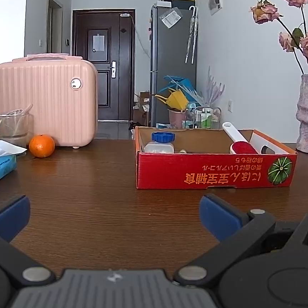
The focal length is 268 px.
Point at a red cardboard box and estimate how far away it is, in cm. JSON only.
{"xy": [215, 175], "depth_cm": 46.4}
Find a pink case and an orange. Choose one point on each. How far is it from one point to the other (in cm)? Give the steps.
Pink case: pixel (44, 103), depth ≈ 68.8 cm
Orange: pixel (42, 145), depth ≈ 63.3 cm
Offset across the image ≈ 10.9 cm
Depth offset = 68.8 − 63.3 = 5.5 cm
Straight-line distance = √(offset across the image² + depth offset²) = √(10.9² + 5.5²) = 12.2 cm
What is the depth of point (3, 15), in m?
2.678
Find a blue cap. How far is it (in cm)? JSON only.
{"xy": [163, 136], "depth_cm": 59.6}
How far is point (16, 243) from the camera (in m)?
0.306
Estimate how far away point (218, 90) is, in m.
2.340
